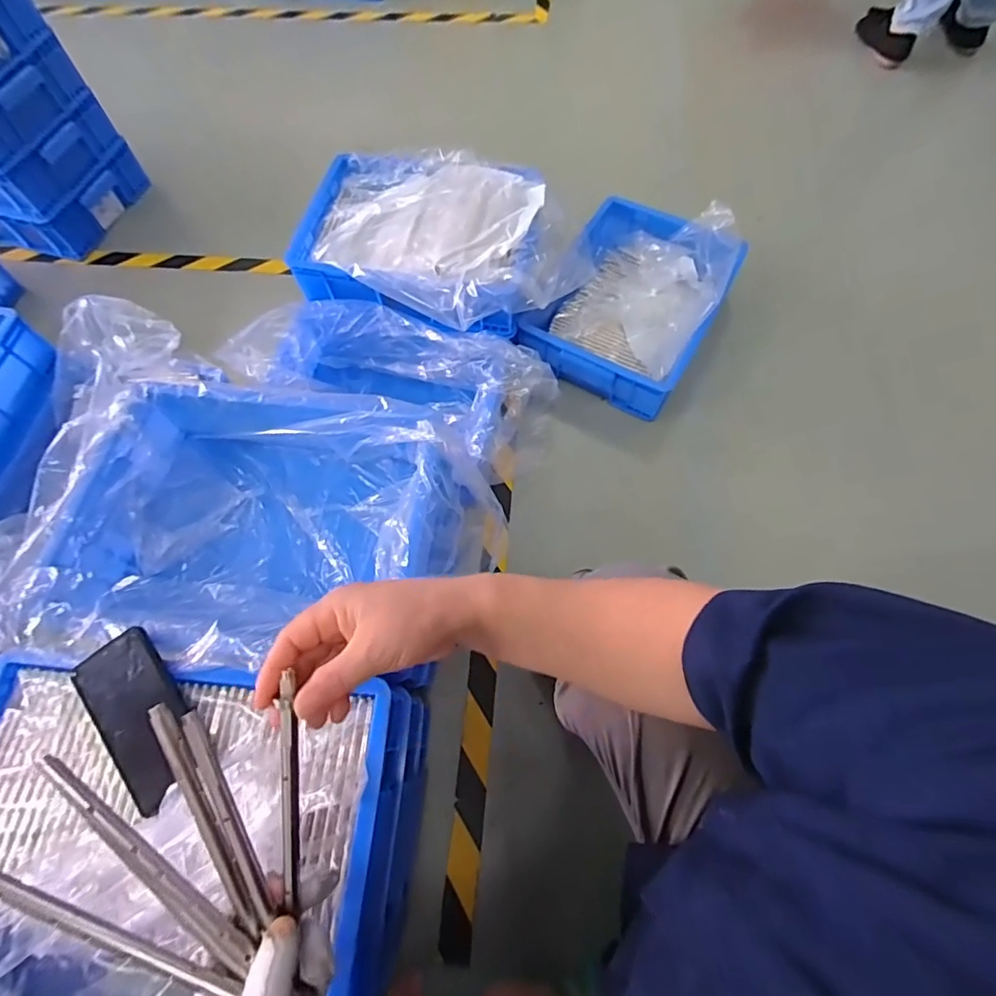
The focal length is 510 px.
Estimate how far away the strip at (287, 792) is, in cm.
29.5
